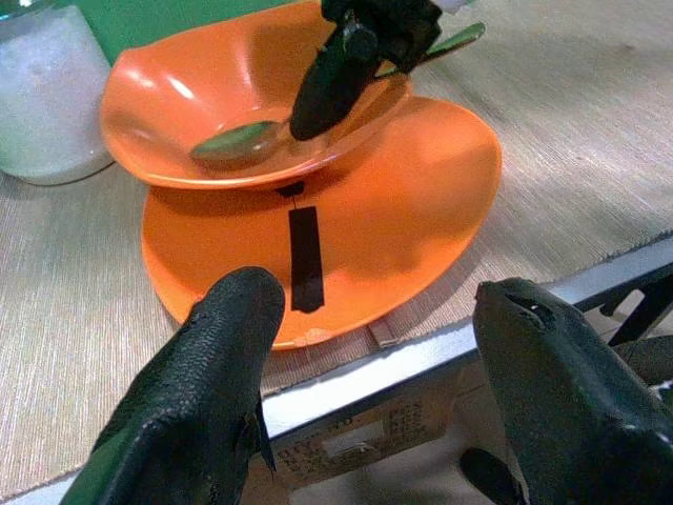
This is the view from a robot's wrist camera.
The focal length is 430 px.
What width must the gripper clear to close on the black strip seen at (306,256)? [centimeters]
Best guess: 1.6 cm.

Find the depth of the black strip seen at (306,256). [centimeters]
I'd say 24.0 cm.

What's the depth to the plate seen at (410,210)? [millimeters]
Maybe 250 mm.

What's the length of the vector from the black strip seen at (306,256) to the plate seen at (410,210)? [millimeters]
roughly 66 mm

